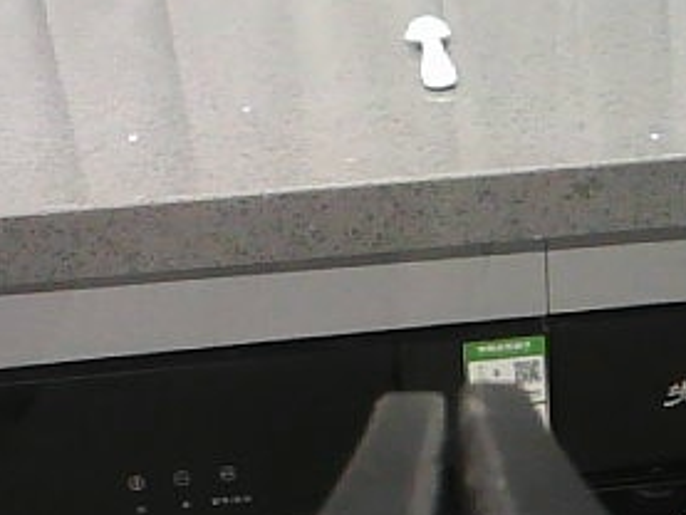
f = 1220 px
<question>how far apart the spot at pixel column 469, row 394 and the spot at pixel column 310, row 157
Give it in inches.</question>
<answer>about 21.7 in</answer>
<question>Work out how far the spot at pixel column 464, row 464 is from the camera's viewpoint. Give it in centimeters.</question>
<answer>about 11.1 cm</answer>
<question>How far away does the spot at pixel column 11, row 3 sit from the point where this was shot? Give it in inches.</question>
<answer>about 46.1 in</answer>
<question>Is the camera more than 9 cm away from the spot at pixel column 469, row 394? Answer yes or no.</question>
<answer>yes</answer>
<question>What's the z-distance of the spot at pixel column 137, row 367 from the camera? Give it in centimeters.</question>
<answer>about 67.4 cm</answer>
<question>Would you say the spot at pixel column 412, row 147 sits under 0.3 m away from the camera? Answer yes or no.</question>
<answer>no</answer>
